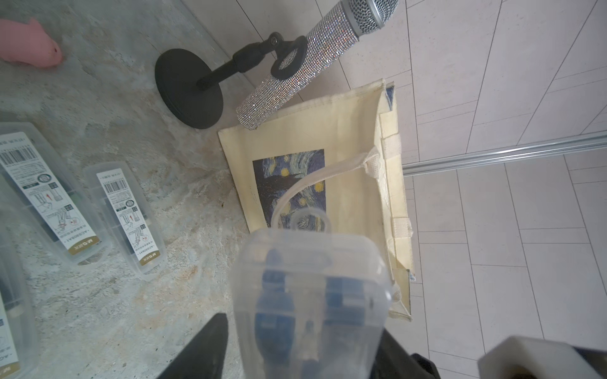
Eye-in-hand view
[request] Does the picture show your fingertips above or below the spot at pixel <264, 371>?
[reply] Above.
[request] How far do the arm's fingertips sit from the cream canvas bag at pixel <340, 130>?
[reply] 24.1 cm.
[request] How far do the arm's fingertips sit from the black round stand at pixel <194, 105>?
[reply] 34.6 cm.
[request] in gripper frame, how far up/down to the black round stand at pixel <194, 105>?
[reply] 6.0 cm up.
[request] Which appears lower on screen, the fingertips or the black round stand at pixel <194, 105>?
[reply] The fingertips.
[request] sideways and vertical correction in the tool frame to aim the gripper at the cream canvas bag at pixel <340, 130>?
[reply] 6.1 cm right, then 3.6 cm up.
